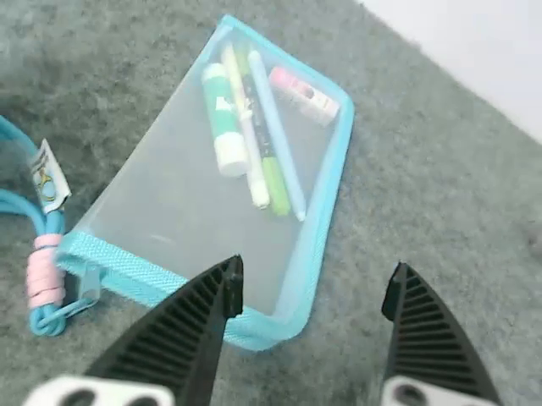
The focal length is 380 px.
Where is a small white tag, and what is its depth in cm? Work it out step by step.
Position in the image: (49, 182)
Endpoints: (33, 181), (61, 170)
Span in pixels = √((61 - 33)² + (181 - 170)²) = 30 px
Physical span ≈ 1.5 cm
Depth = focal length · physical span / span in pixels = 380 · 1.5 / 30 = 19.0 cm
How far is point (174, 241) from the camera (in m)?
0.216
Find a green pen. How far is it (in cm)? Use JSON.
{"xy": [269, 162], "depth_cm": 26.7}
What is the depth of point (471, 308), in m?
0.275
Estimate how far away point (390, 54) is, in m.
0.389
